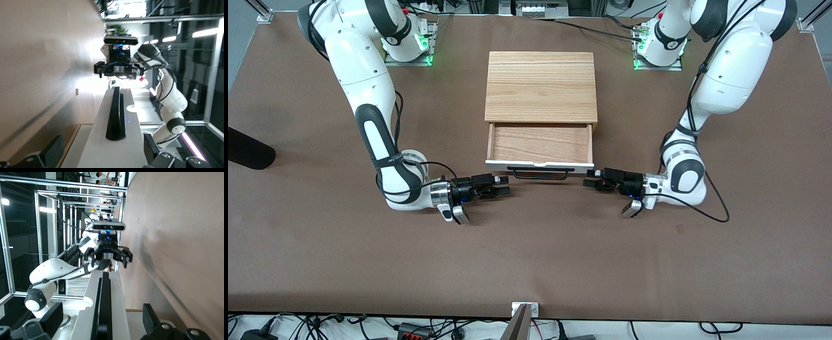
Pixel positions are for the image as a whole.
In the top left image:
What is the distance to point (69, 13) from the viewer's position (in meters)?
0.434

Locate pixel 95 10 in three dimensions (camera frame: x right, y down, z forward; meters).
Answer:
(-0.123, -0.521, 0.933)

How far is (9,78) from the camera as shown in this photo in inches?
7.62

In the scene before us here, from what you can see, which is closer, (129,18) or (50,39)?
(50,39)

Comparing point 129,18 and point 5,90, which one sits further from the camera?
point 129,18

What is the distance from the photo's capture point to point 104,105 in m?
0.320

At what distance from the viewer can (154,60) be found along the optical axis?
568 millimetres

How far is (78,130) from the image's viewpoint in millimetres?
456

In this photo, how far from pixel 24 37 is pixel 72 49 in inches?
9.10

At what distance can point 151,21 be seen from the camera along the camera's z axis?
1.326 metres

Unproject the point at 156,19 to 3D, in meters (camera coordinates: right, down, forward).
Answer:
(0.419, -0.641, 1.307)

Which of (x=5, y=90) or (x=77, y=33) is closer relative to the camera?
(x=5, y=90)

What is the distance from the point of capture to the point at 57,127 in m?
0.333

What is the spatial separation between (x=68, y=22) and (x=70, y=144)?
37.0cm

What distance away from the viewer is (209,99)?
1.508 metres

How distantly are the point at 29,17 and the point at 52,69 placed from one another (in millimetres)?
115

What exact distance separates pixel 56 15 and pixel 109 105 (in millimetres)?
267

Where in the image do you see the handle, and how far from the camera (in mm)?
(115, 111), 241 mm
